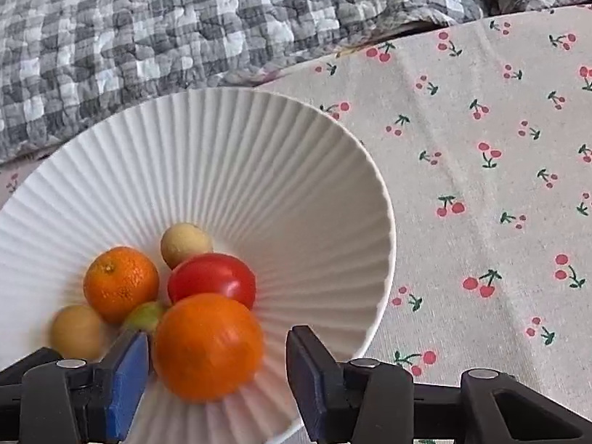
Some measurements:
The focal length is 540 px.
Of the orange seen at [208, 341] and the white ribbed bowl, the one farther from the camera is the white ribbed bowl.
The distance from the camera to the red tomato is 23 cm.
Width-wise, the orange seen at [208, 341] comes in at 4 cm.
